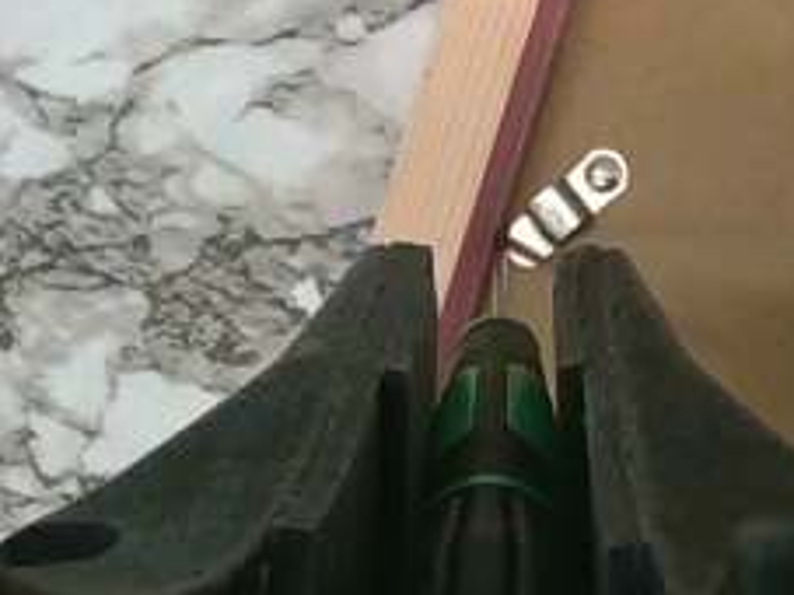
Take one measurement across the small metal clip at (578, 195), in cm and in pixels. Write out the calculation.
Physical size ≈ 2.4 cm
Edge pixels: (507, 259), (622, 156)
Apparent size = √((622 - 507)² + (259 - 156)²) = 154 px
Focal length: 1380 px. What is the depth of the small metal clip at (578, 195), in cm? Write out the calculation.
Depth = focal length × physical size / apparent size = 1380 × 2.4 / 154 = 21.5 cm
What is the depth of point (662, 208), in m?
0.204
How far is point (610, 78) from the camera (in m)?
0.209
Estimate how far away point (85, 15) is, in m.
0.261
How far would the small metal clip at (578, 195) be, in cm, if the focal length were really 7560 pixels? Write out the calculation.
Depth = focal length × physical size / apparent size = 7560 × 2.4 / 154 = 117.8 cm
